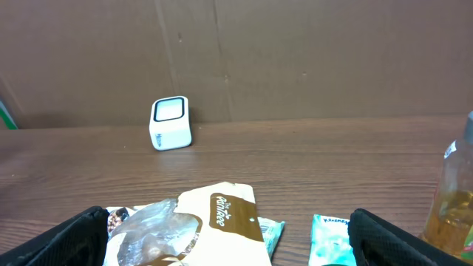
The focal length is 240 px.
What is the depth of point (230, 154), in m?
0.505
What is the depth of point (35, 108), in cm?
81.0
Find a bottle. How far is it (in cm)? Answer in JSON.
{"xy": [451, 210], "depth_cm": 21.1}
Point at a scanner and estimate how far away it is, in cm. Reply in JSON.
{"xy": [170, 123], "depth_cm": 53.5}
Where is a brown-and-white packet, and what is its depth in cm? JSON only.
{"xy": [221, 221], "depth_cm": 27.5}
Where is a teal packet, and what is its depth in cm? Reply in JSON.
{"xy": [333, 240], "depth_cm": 25.8}
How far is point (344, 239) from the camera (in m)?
0.258
